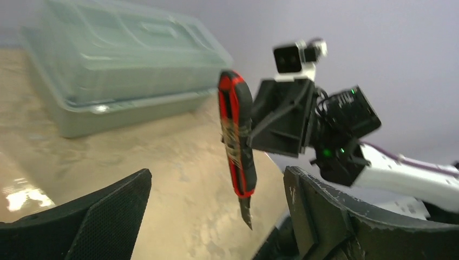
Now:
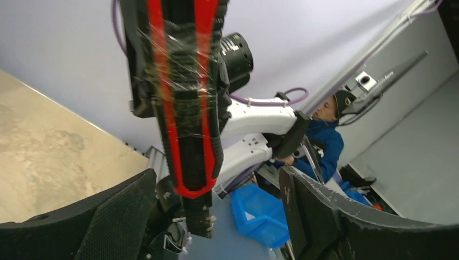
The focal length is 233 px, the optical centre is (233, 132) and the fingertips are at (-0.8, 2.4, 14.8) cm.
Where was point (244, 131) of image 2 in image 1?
[392, 188]
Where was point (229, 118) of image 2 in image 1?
[367, 166]
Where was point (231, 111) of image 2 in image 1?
[372, 161]
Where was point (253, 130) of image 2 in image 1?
[404, 191]
